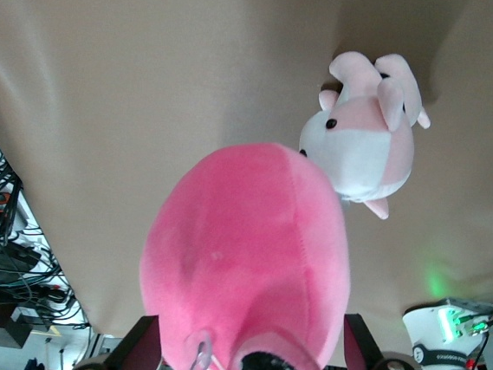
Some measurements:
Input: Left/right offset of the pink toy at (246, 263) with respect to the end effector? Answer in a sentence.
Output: It's 2mm left.
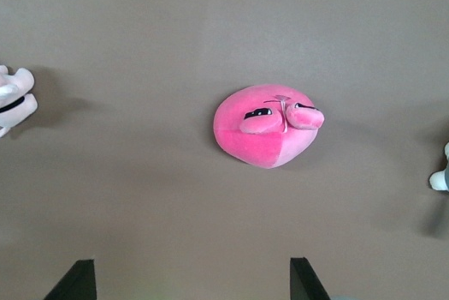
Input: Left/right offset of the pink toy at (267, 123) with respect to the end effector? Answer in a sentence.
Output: It's 94mm right.
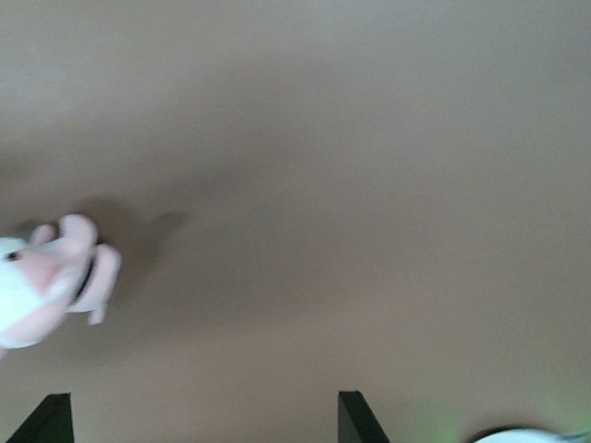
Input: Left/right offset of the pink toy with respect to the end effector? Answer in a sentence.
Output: It's 196mm left.
